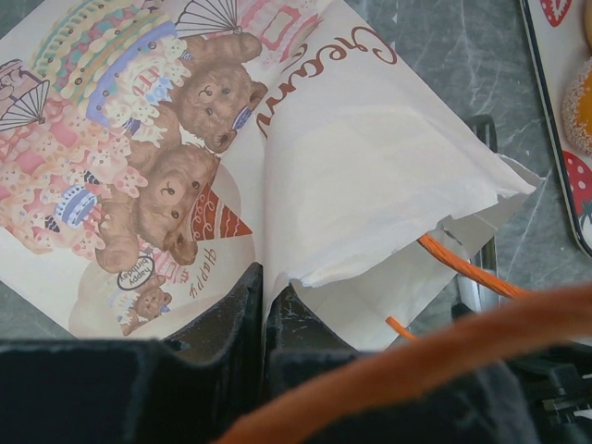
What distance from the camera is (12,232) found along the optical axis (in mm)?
270

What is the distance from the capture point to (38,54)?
283mm

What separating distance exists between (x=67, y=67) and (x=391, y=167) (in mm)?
258

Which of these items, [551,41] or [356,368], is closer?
[356,368]

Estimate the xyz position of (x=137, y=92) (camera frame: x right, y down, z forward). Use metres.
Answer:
(-0.112, -0.092, 0.278)

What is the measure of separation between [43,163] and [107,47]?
94 mm

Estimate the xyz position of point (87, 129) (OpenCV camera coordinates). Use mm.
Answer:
(-146, -65, 274)

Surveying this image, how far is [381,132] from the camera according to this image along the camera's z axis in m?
0.146

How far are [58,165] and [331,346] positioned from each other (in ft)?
0.877

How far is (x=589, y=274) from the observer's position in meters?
0.434

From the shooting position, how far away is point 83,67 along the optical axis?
28.0cm

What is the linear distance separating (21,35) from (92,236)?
0.540ft

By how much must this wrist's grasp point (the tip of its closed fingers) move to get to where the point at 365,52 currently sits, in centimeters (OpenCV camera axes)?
(3.8, -8.7, 1.2)

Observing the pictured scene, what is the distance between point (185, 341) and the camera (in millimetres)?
79

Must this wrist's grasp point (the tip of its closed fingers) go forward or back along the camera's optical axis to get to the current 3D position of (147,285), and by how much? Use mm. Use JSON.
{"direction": "forward", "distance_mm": 106}

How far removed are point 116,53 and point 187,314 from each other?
0.192m

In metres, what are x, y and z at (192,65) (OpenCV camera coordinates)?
(-0.073, -0.110, 0.278)

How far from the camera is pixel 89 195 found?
10.64 inches

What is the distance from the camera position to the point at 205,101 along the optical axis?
0.274 m

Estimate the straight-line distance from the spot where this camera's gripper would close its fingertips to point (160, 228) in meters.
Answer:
0.138

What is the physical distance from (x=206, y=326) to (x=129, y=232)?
20.0 centimetres

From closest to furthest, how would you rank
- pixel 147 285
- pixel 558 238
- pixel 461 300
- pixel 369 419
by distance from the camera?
pixel 369 419
pixel 147 285
pixel 461 300
pixel 558 238

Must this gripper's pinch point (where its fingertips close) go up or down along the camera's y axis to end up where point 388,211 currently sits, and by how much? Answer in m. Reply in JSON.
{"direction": "up", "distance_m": 0.022}

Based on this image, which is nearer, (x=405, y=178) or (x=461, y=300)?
(x=405, y=178)

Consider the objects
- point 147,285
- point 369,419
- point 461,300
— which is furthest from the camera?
point 461,300

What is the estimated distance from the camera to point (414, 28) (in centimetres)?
39.7

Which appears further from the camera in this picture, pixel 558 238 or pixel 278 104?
pixel 558 238
